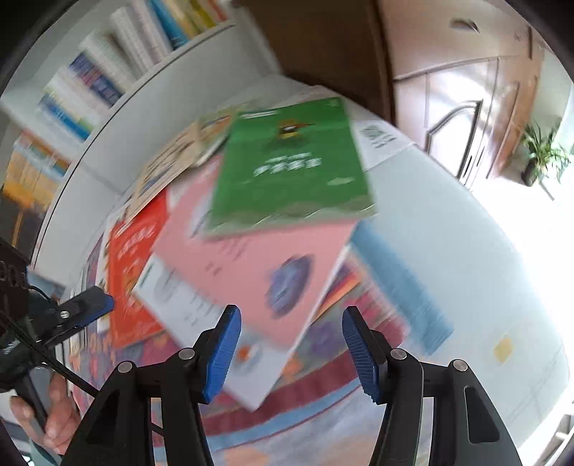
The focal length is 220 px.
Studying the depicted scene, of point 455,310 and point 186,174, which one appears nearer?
point 455,310

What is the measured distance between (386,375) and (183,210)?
0.998 ft

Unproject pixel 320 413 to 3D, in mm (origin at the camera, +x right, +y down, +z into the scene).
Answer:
(28, 144, 156)

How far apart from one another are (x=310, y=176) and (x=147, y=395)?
0.241 m

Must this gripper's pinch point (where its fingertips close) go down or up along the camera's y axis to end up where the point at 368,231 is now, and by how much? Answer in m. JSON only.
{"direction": "up", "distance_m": 0.054}

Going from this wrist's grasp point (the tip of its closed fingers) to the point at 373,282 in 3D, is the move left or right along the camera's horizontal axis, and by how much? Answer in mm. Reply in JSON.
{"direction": "right", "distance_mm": 73}

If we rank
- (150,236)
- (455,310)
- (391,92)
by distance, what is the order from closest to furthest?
(455,310) < (391,92) < (150,236)

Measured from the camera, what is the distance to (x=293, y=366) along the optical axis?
0.176 m

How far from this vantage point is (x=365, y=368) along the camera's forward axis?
77 mm

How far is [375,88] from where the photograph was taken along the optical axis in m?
0.222

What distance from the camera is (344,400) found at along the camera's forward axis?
15.5 cm

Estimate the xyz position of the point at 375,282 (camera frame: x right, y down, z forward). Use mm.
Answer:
(76, 28, 181)

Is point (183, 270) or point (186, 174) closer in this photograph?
point (183, 270)

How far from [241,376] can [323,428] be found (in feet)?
0.303

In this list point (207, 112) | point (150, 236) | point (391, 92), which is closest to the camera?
point (391, 92)

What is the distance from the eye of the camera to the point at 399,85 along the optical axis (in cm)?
21.0

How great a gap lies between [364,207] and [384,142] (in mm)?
107

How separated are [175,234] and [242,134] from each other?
0.181 meters

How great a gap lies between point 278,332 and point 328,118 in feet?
0.917

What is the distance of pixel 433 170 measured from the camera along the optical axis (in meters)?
0.205

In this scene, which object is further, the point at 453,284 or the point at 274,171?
the point at 274,171

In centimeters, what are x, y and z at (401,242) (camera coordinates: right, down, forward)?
(10.4, -0.7, 18.7)

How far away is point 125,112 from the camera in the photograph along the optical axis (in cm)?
32.3

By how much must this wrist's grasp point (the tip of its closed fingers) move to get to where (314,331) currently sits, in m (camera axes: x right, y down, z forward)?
(0.021, 0.033, 0.052)

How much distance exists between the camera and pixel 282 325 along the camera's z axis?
19.1cm

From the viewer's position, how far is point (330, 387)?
0.161m

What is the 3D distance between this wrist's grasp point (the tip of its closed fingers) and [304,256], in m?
0.087
